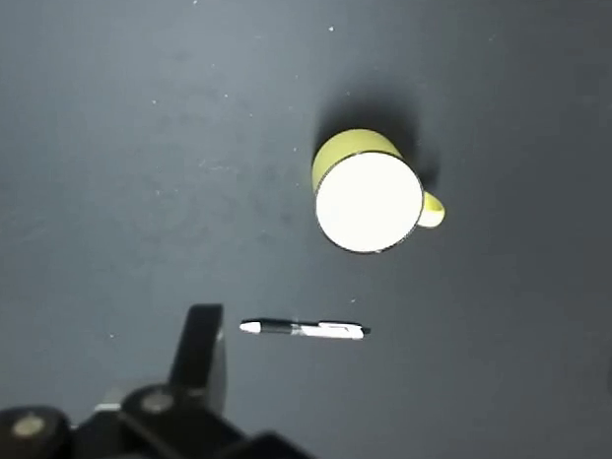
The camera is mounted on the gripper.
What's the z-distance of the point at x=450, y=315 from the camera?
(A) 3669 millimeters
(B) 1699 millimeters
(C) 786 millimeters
(C) 786 millimeters
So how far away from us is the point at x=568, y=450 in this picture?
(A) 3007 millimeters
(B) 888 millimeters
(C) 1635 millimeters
(B) 888 millimeters
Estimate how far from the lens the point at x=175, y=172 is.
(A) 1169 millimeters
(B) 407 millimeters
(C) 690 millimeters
(C) 690 millimeters
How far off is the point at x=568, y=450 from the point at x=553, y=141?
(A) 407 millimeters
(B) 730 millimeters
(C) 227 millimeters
(A) 407 millimeters
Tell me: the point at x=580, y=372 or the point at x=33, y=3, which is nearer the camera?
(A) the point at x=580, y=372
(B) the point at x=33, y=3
(B) the point at x=33, y=3
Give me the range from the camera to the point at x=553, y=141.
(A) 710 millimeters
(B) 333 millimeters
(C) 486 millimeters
(A) 710 millimeters
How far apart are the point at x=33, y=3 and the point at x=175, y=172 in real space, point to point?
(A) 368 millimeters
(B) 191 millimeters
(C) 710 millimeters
(B) 191 millimeters
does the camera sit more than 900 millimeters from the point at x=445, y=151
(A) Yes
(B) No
(B) No
